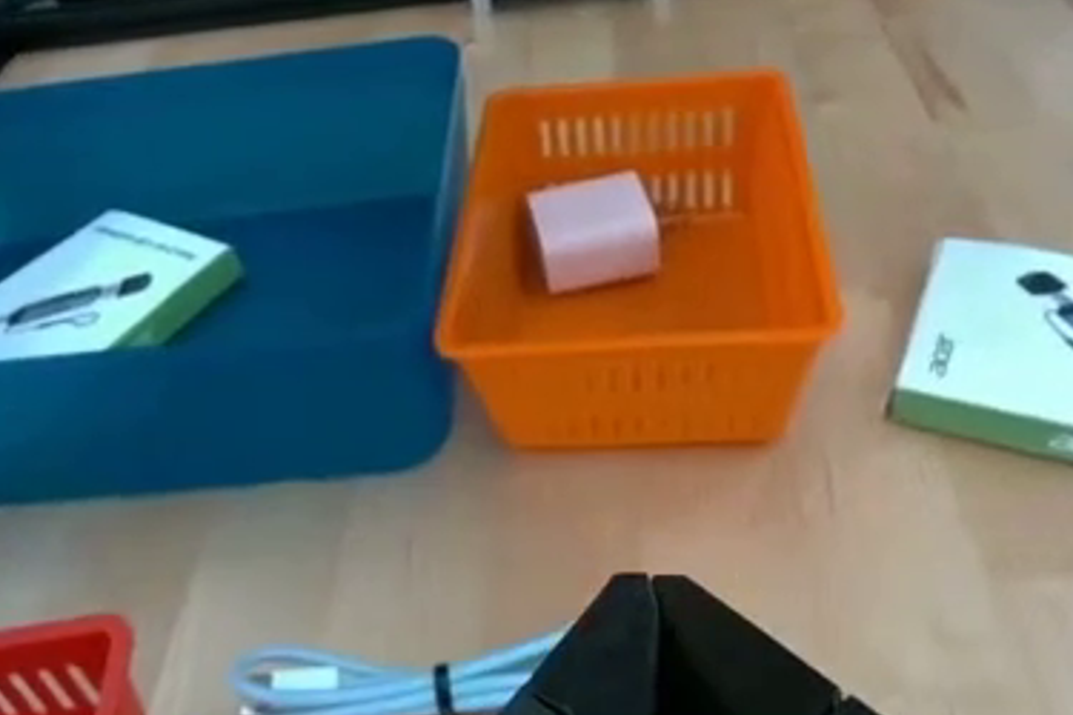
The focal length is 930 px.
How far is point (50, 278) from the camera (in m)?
0.375
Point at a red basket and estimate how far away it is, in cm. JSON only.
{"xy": [1, 710], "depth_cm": 22.2}
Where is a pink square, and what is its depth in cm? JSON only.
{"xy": [593, 215], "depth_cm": 34.2}
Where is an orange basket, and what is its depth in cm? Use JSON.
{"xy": [662, 361], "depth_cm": 26.0}
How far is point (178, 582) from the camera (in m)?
0.287
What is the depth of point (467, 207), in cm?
30.5
